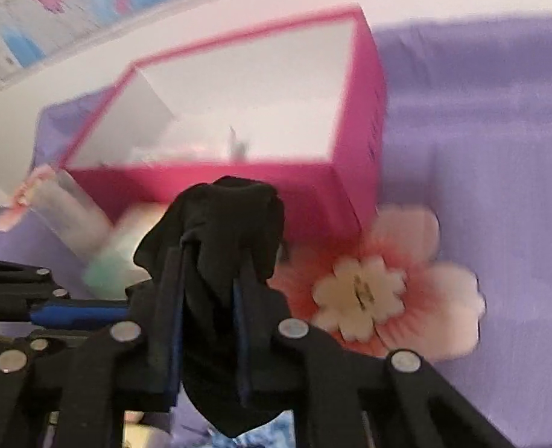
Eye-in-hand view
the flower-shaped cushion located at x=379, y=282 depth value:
0.237 metres.
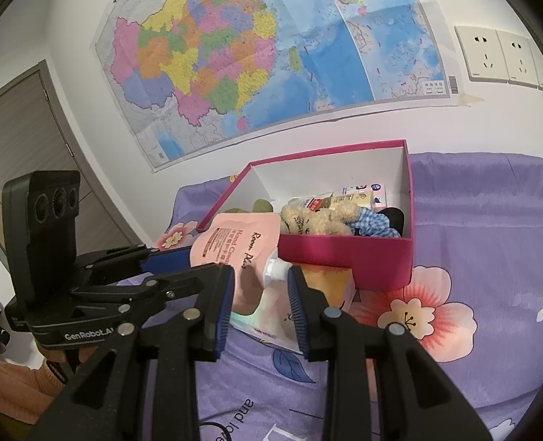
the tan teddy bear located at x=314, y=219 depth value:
0.234 metres.
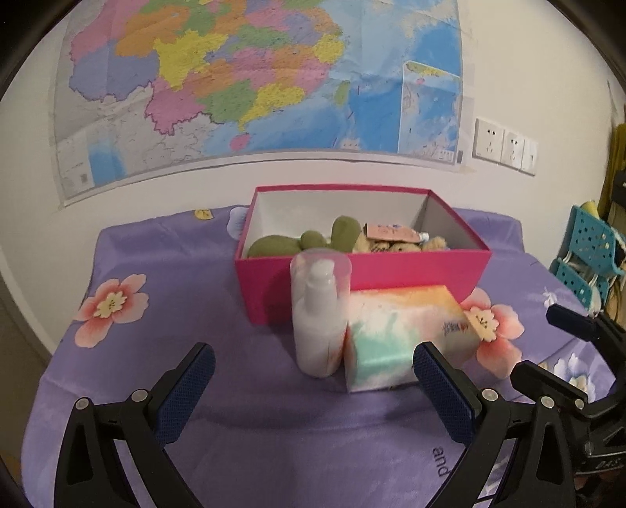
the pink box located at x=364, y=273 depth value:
0.228 metres.
